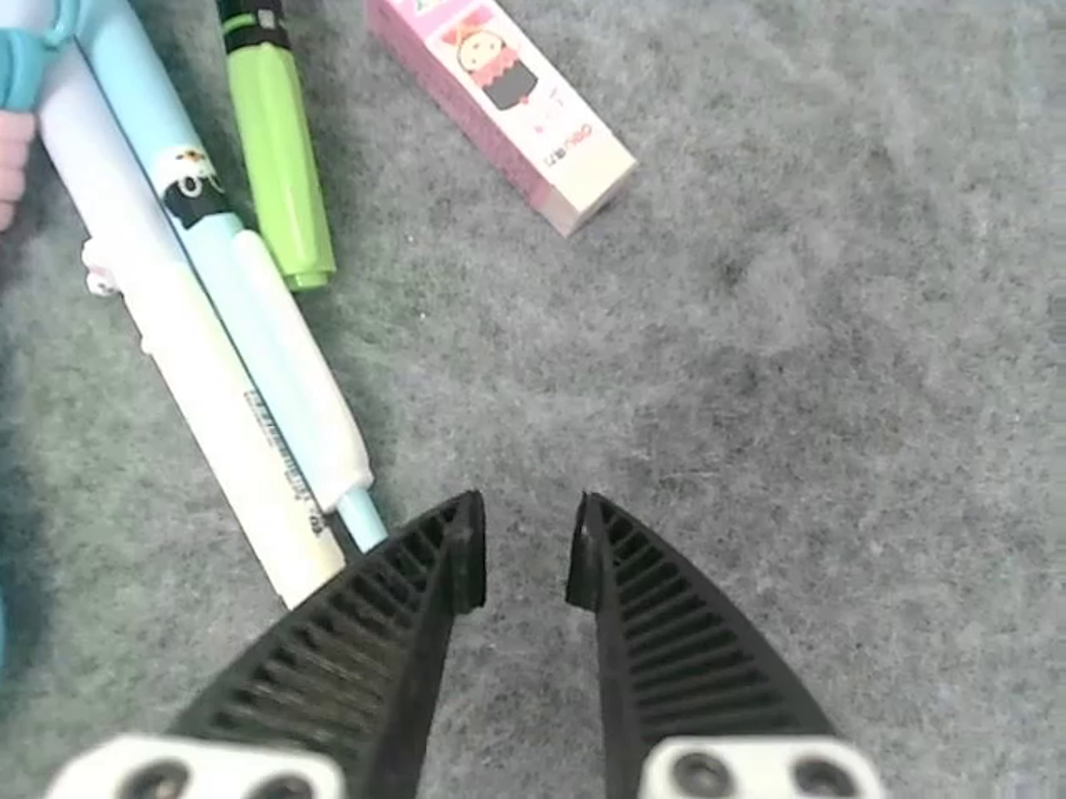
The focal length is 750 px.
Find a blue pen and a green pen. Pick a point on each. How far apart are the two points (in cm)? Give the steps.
Blue pen: pixel (230, 258), depth ≈ 12.8 cm
Green pen: pixel (264, 82), depth ≈ 12.7 cm
Gap across the image ≈ 3.0 cm
Depth gap = 12.8 - 12.7 = 0.1 cm
Total distance = √(gap across the image² + depth gap²) = √(3.0² + 0.1²) = 3.0 cm
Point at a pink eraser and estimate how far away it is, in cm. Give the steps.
Position in the image: (530, 124)
Edges: (460, 125), (540, 53)
Apparent span = √((540 - 460)² + (125 - 53)²) = 108 px
True span ≈ 2.0 cm
Distance from the camera = focal length × true span / apparent span = 750 × 2.0 / 108 = 13.9 cm
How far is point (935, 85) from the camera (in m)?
0.172
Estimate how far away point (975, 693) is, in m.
0.157
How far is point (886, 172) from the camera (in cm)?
16.6
